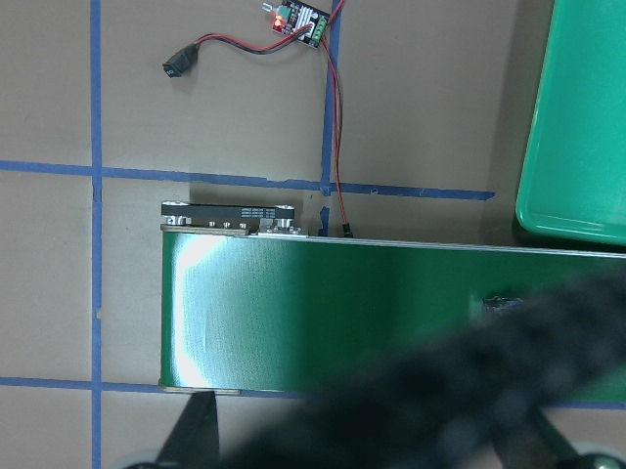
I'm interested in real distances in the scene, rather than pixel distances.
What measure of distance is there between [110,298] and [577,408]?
0.551 metres

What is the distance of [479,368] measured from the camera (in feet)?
0.628

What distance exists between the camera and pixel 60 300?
0.492 m

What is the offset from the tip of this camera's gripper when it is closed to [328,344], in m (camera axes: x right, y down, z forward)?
(0.000, 0.046, 0.274)

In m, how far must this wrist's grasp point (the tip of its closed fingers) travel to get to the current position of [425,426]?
0.030

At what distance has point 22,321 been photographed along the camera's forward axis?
0.494 meters

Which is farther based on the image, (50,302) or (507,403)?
(50,302)

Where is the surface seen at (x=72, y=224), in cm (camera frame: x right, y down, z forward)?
(-25.7, -1.3, 48.1)

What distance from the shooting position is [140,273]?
49.1 cm

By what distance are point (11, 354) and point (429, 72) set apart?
54.6cm

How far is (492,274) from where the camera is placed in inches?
17.01

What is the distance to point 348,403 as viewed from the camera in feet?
0.540

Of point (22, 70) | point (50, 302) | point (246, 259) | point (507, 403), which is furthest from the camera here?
point (50, 302)

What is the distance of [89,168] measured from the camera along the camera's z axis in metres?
0.473

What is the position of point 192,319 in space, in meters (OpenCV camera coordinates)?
(-0.115, 0.077, 0.424)

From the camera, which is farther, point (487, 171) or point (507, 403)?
point (487, 171)

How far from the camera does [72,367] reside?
50.3 cm

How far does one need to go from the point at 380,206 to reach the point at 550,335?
27.9 centimetres

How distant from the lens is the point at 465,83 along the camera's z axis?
47.5 cm

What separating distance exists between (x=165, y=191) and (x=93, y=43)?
0.535ft

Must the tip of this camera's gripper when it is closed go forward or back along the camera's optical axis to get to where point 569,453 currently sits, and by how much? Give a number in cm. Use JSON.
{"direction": "back", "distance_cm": 5.0}

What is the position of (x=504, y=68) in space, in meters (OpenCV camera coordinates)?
(0.197, -0.176, 0.474)

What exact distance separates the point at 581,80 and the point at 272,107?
1.075 ft

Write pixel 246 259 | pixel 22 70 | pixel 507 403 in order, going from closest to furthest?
pixel 507 403, pixel 246 259, pixel 22 70

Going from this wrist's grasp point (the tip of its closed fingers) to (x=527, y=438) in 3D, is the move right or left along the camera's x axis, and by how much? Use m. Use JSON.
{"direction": "right", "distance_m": 0.044}

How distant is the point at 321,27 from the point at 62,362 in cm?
45.4

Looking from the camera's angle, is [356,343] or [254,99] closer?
[356,343]
